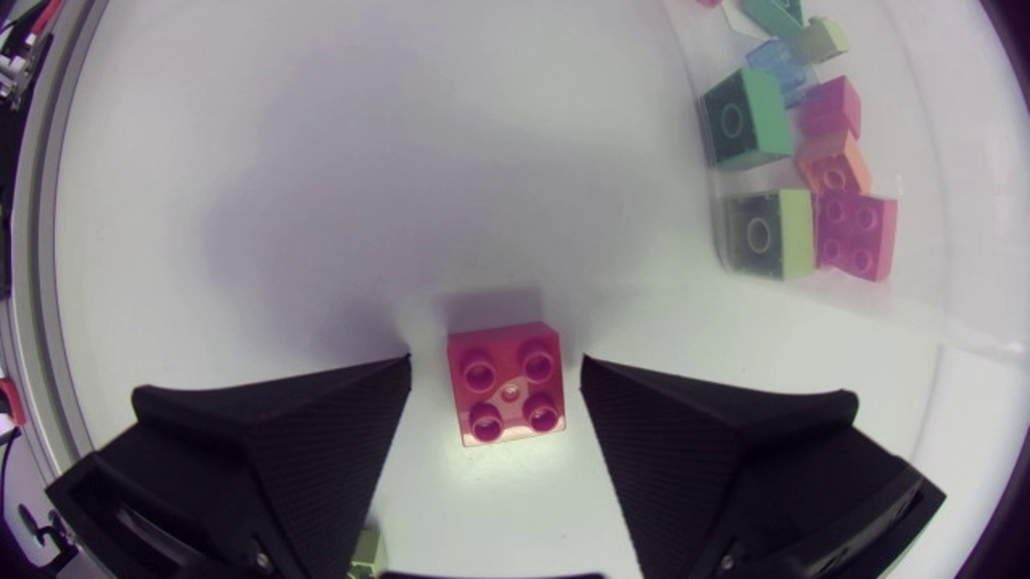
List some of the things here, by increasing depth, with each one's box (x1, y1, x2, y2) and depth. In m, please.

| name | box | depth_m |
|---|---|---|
| teal toy block | [346, 529, 386, 579] | 0.092 |
| red toy block | [447, 323, 565, 447] | 0.098 |

